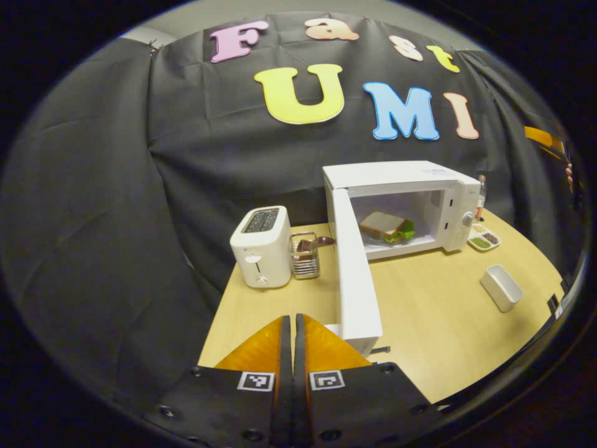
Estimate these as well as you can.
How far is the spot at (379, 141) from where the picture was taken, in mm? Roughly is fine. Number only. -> 720
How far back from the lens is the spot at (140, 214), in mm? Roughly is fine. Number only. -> 571
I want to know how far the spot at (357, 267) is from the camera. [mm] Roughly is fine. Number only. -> 194
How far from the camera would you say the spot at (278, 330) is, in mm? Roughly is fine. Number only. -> 112
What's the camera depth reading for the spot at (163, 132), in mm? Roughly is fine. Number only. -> 601
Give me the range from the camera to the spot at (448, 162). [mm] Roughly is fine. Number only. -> 754
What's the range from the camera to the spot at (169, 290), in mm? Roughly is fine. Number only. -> 666
